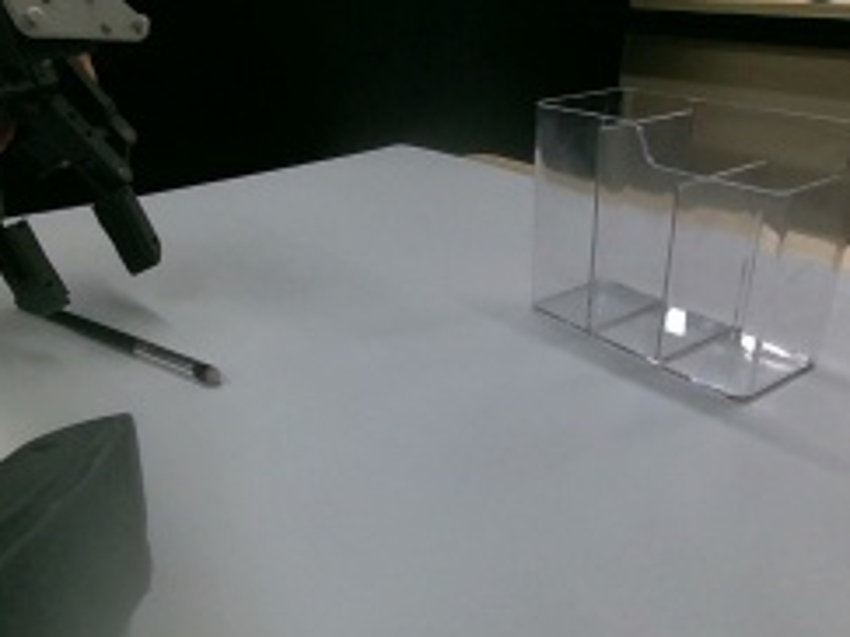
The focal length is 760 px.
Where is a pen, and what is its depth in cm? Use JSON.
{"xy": [148, 351], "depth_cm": 34.0}
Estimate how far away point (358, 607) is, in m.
0.211
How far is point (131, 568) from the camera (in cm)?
8.2
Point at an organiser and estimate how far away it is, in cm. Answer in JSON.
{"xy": [694, 190], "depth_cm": 28.2}
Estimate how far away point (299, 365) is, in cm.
33.7
